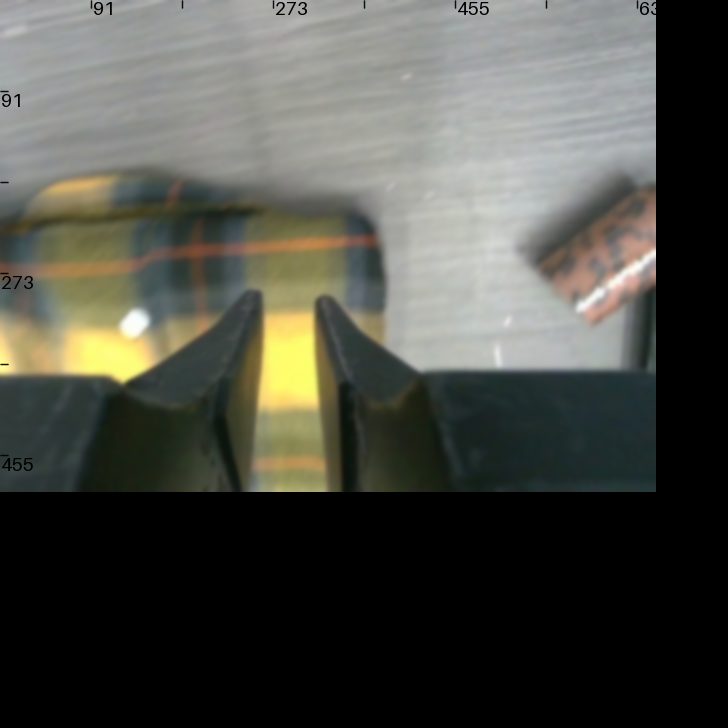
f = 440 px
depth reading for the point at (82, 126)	9.9 in
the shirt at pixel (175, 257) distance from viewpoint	8.9 in
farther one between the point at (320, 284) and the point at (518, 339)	the point at (518, 339)
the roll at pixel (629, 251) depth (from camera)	8.7 in
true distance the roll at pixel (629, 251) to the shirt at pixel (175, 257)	8.8 in
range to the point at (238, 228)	9.0 in
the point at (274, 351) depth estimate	9.5 in
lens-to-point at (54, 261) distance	8.7 in
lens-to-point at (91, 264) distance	8.8 in
